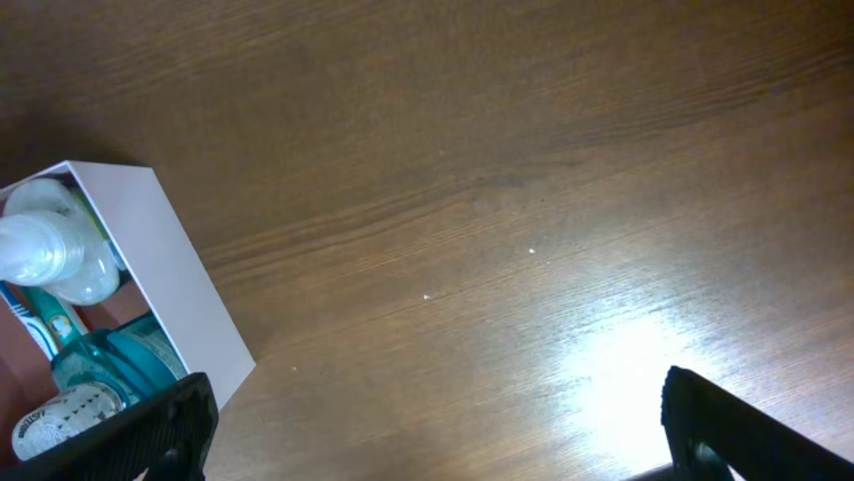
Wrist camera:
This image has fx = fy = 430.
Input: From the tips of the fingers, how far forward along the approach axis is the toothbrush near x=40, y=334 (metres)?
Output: The toothbrush near x=40, y=334: 0.202 m.
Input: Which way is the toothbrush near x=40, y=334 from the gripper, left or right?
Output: Confirmed: left.
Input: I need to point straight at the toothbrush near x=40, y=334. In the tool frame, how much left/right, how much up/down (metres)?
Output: Move the gripper 0.303 m left and 0.137 m down.
